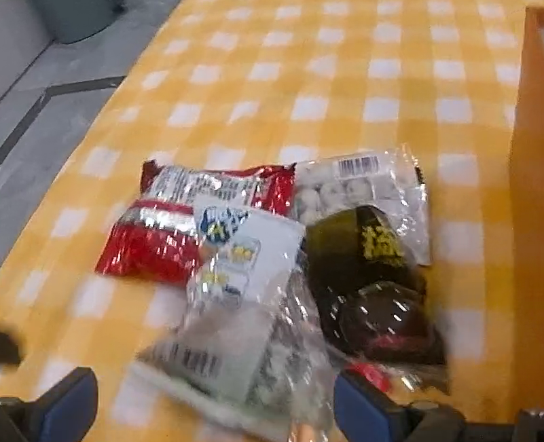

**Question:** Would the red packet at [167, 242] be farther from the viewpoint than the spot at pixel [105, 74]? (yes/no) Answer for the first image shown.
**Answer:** No

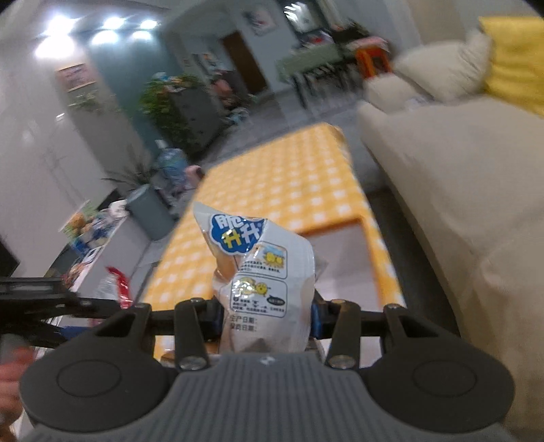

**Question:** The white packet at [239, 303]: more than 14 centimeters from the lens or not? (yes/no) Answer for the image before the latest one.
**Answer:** Yes

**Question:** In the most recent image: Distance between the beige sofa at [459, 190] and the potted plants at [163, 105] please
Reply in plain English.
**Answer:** I'd say 311.9 centimeters.

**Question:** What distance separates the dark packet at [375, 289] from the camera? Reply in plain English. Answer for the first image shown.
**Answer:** About 24.0 centimeters from the camera.

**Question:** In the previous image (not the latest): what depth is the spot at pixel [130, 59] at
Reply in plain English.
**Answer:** 140.2 centimeters from the camera.

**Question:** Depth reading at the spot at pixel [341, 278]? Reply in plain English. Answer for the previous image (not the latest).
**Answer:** Roughly 24.1 centimeters.

